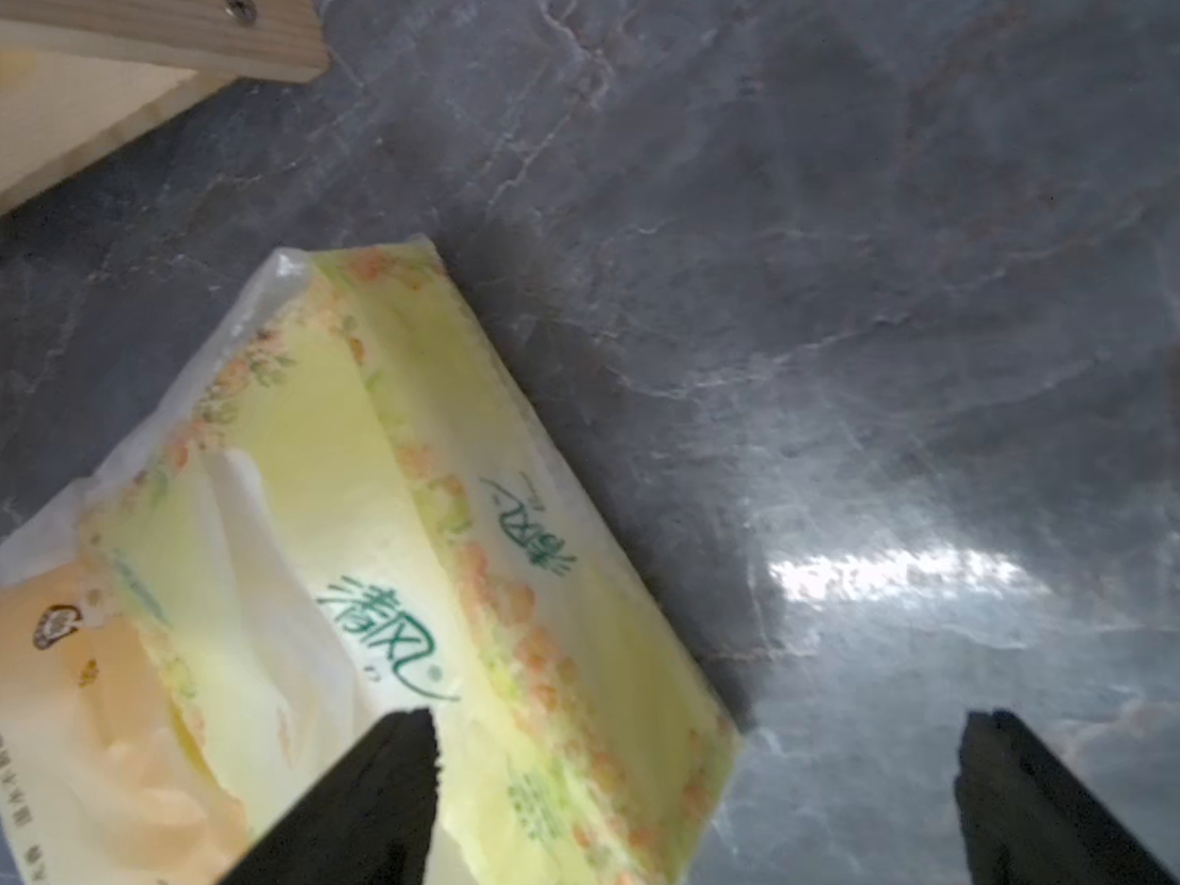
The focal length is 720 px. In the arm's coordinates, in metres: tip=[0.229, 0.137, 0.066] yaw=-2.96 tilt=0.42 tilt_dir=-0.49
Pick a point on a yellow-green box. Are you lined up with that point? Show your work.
Yellow-green box: pixel (381, 591)
Spot straight below the gripper: (784, 560)
Gap right in the image: about -0.066 m
Gap up in the image: about 0.002 m
Image right, in the arm's axes = (cos(yaw), sin(yaw)) = (cos(-2.96), sin(-2.96)) = (-0.984, -0.181)
Image up, in the arm's axes = (-sin(yaw), cos(yaw)) = (0.181, -0.984)
Move = gap right * image right + gap up * image up = -0.066 * (-0.984, -0.181) + 0.002 * (0.181, -0.984) = (0.065, 0.010) m
Goal = tip + move = (0.229, 0.137) + (0.065, 0.010) = (0.294, 0.147) m
Distance to move = sqrt(0.065^2 + 0.010^2) = 0.066 m
Lined up (within 0.02 m)? 0.066 >= 0.02, so no
